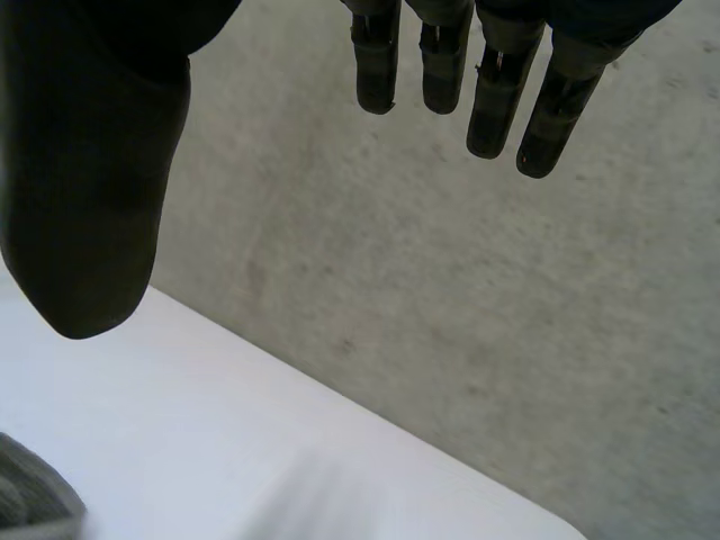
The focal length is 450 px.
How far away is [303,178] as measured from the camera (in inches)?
27.10

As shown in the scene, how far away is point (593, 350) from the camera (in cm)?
61.4

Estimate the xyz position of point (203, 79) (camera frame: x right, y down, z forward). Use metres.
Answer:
(-0.246, -0.301, 0.710)

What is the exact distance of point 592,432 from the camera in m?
0.623

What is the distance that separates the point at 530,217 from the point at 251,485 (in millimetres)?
492

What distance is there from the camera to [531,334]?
2.072ft

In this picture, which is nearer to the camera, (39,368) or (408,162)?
(39,368)

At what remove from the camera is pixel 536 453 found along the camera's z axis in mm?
643

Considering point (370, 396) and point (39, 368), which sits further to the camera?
point (370, 396)

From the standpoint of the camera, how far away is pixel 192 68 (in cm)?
71.1

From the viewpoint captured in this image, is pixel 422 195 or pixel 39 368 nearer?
pixel 39 368

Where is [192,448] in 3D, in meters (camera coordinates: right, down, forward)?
(-0.182, 0.203, 0.492)

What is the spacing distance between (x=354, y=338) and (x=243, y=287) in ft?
0.658

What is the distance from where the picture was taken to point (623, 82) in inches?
22.73

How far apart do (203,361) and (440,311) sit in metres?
0.351

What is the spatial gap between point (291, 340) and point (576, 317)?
42.5 centimetres

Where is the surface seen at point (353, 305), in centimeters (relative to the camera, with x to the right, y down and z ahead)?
(-0.3, 6.0, 68.7)

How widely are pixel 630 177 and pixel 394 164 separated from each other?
318 millimetres

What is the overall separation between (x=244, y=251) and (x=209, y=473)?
1.145ft

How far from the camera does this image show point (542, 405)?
636mm

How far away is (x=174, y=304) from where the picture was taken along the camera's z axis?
2.403ft
